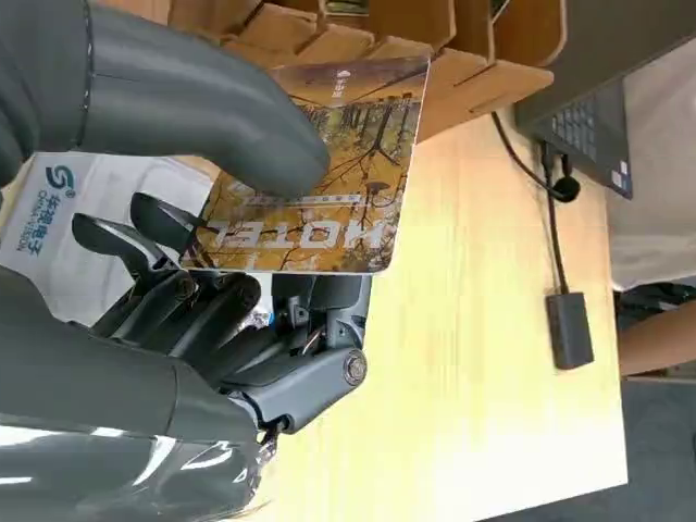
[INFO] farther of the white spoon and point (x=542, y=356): Can't see any white spoon.
